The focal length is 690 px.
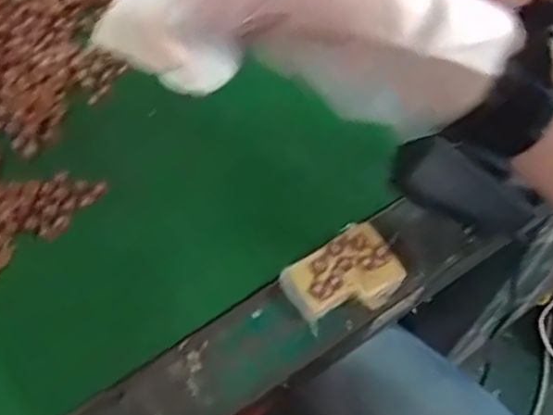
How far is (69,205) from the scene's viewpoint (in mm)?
418

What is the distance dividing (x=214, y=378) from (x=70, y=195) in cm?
14.7

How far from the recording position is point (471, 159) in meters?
0.343

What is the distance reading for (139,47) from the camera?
11.99 inches

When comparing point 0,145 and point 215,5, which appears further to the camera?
point 0,145

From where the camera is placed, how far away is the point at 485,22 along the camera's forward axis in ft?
1.072

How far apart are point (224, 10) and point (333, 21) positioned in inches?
1.93

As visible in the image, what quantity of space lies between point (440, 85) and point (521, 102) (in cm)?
5.4

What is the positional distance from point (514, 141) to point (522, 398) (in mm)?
855

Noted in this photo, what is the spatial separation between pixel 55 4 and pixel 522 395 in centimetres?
93.0

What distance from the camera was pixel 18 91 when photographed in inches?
17.49

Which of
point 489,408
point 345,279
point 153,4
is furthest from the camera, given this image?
point 489,408

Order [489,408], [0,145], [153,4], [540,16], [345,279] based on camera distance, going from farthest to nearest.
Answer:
[489,408], [0,145], [345,279], [540,16], [153,4]

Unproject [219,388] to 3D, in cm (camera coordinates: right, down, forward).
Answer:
(-3.0, 9.5, 36.0)

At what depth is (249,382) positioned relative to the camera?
0.362m

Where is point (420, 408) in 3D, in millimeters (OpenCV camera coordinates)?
(112, 158, 545)

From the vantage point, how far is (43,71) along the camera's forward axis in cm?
44.9

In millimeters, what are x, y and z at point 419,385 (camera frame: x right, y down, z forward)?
(114, 143, 558)

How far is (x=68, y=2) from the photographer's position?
0.486 m

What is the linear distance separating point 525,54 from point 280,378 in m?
0.202

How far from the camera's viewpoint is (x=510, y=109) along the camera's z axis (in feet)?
1.116

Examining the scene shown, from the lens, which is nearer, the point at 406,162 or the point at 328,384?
the point at 406,162

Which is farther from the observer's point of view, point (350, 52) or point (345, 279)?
point (345, 279)
